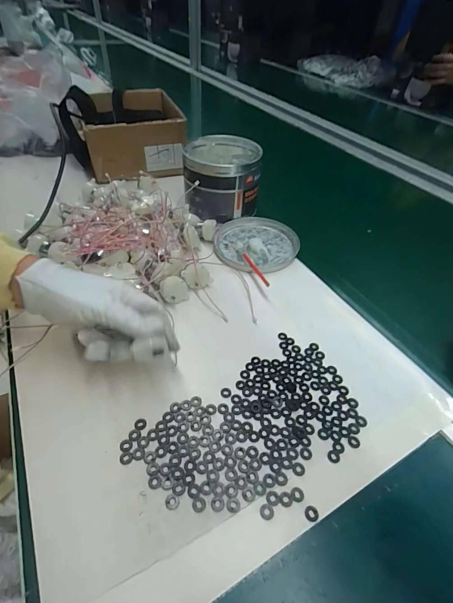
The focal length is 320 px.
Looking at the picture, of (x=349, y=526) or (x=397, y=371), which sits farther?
(x=397, y=371)

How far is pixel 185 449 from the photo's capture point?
0.277m

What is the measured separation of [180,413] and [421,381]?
25.3 centimetres

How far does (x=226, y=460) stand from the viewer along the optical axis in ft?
0.890

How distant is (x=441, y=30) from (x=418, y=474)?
1388mm

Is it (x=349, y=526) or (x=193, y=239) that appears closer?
(x=349, y=526)

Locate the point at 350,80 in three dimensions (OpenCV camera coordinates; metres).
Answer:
(0.535, -0.955, 1.368)

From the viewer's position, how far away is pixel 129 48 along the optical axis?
1.797 meters

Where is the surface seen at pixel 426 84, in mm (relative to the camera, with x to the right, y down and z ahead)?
(708, -770, 1122)

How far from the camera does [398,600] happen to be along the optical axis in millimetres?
213

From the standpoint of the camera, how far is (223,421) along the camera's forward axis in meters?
0.296

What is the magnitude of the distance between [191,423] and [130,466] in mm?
61

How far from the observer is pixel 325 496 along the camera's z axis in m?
0.255

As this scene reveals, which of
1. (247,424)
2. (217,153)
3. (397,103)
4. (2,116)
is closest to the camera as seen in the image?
(247,424)

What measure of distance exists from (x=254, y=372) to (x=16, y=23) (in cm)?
187.5

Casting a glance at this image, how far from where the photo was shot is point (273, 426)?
0.965 ft

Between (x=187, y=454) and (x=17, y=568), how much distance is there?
162 mm

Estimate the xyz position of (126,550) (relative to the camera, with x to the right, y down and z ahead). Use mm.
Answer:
(-71, 177, 225)

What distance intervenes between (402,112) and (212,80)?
0.803m

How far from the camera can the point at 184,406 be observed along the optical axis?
303 mm

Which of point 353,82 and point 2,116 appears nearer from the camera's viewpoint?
point 2,116

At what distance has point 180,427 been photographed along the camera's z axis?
11.42 inches

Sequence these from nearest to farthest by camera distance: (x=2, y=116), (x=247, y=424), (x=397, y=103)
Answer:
1. (x=247, y=424)
2. (x=2, y=116)
3. (x=397, y=103)
